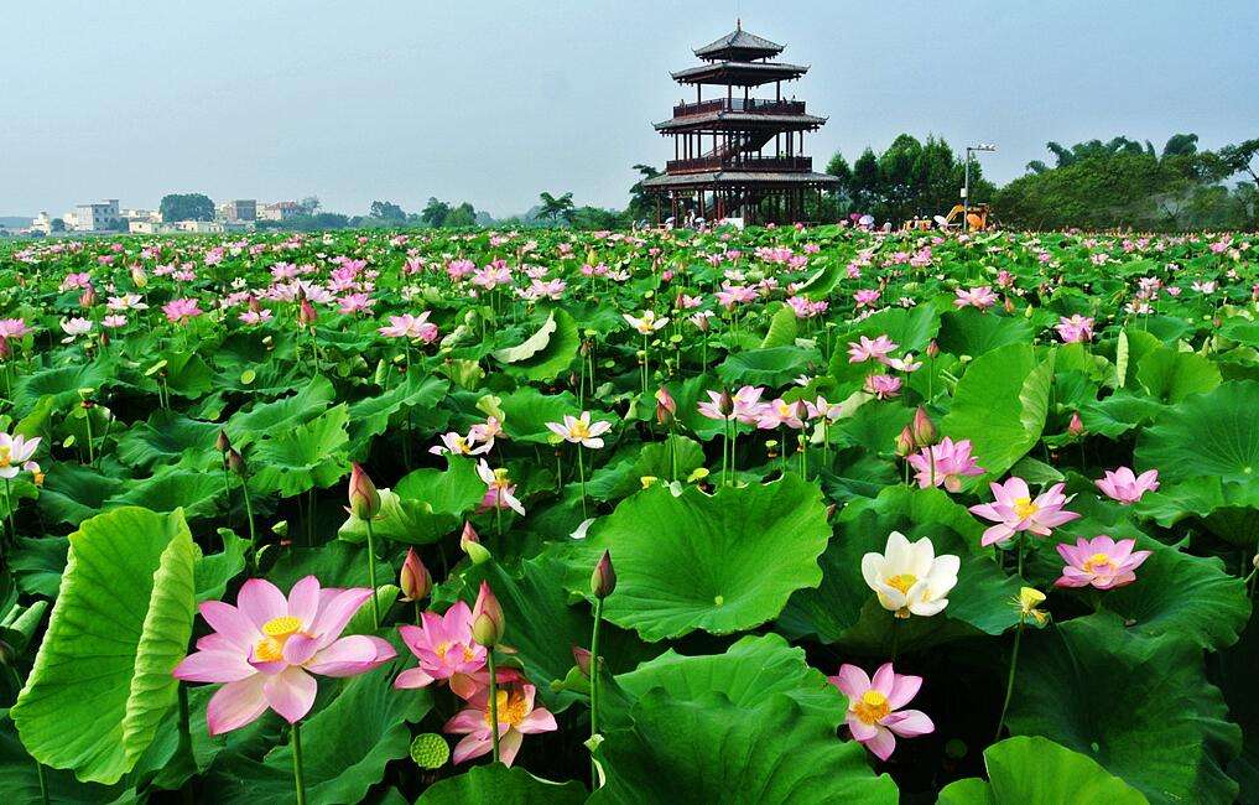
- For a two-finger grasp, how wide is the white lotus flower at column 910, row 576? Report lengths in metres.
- Best guess: 0.17 metres.
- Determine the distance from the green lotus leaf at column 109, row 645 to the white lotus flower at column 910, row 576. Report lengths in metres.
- They're about 1.39 metres apart.
